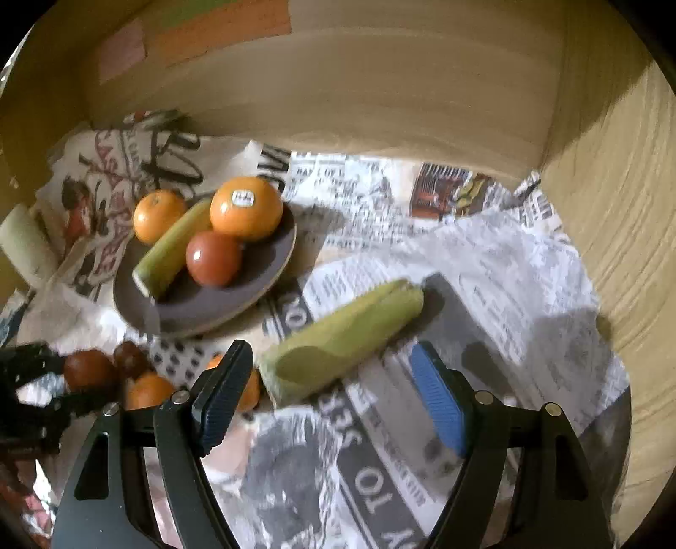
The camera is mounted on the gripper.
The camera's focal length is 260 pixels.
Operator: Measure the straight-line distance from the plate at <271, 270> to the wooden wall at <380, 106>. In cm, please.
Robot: 22.4 cm
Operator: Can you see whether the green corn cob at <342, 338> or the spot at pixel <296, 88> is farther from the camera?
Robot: the spot at pixel <296, 88>
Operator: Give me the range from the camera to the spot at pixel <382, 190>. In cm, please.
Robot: 30.7 cm
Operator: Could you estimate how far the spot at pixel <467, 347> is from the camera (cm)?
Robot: 16.4 cm
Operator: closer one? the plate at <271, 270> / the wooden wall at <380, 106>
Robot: the plate
